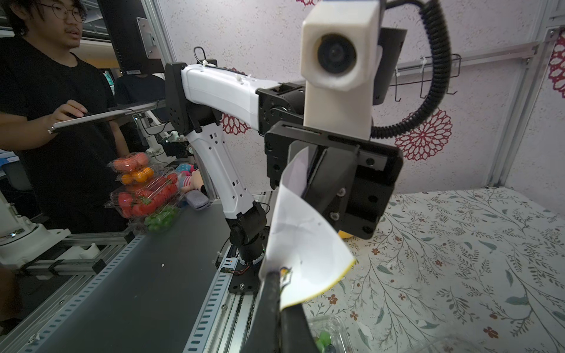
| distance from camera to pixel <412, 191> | 745 mm |
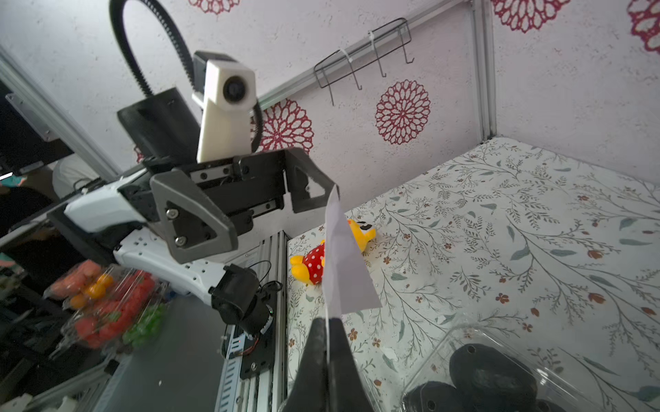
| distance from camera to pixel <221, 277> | 436 mm |
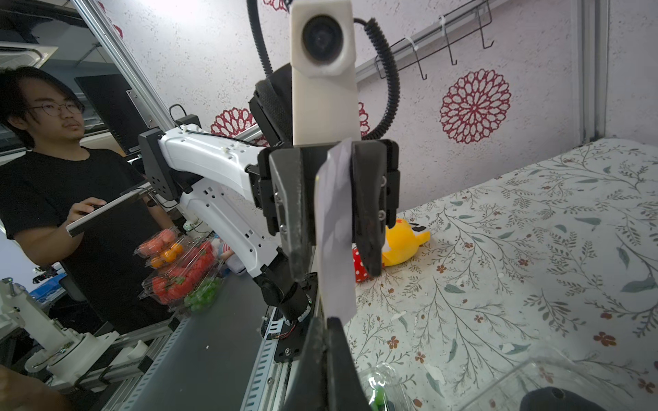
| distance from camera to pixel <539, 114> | 597 mm |
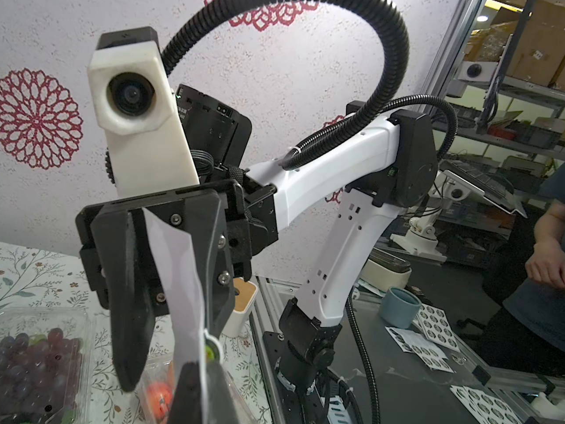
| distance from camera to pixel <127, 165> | 143 mm |
